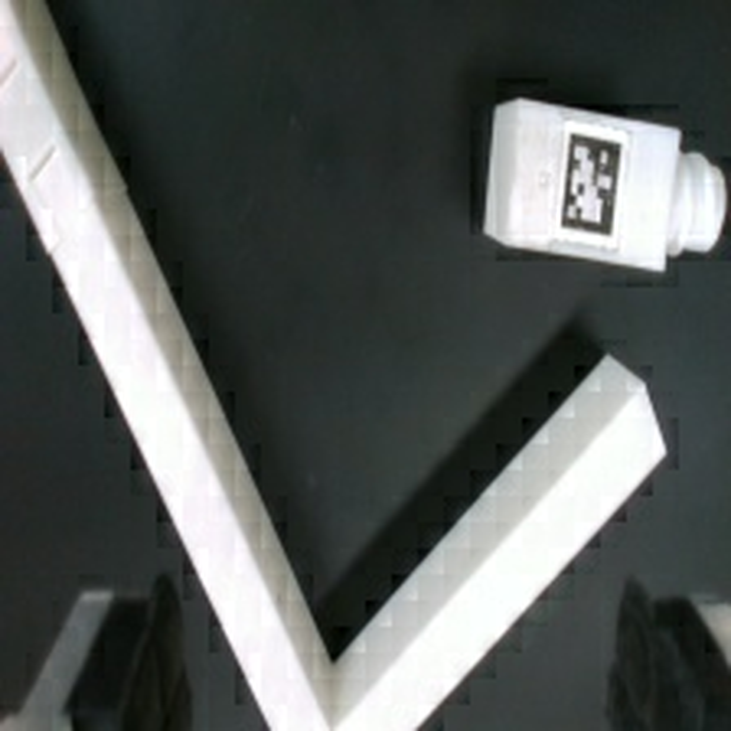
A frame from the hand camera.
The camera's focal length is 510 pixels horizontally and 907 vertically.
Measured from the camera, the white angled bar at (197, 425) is 20.2 centimeters away.
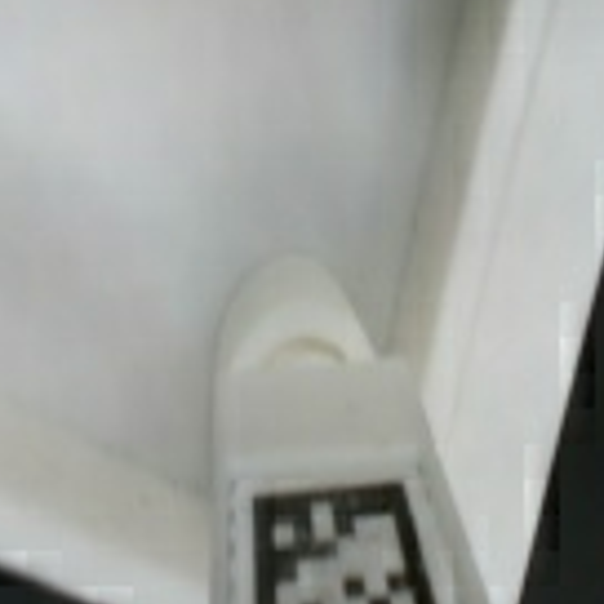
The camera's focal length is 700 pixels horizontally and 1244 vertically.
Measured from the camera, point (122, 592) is 12.9 centimeters away.
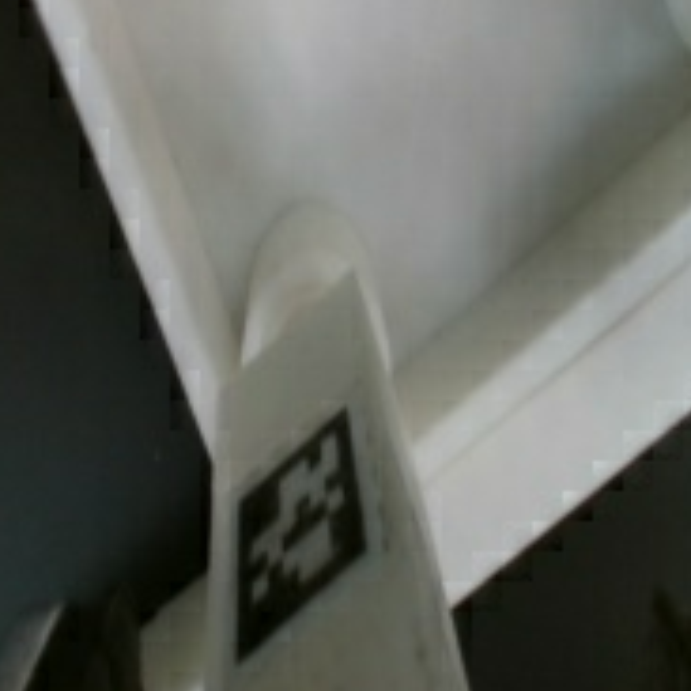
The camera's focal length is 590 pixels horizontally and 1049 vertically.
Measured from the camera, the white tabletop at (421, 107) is 14.9 centimeters away.
